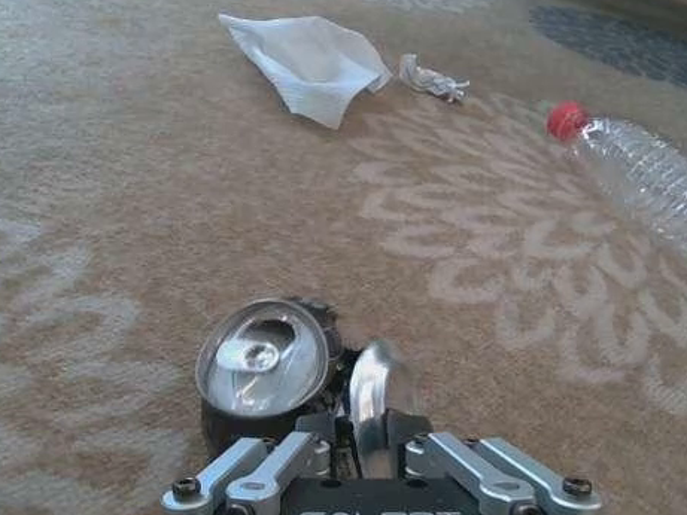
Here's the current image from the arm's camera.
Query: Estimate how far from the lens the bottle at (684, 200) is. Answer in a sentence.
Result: In camera coordinates, the bottle at (684, 200) has a depth of 43.3 cm.
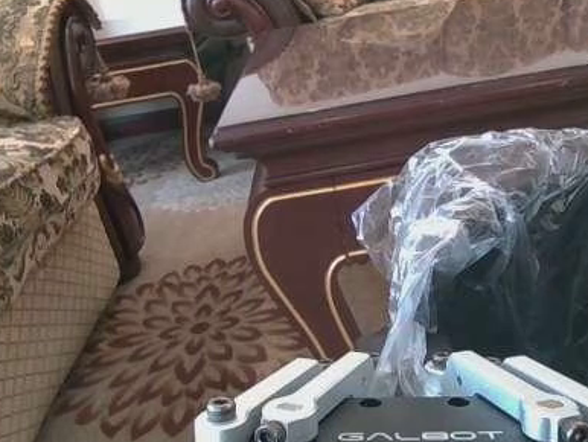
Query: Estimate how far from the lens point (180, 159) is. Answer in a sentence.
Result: In camera coordinates, point (180, 159) has a depth of 229.3 cm.
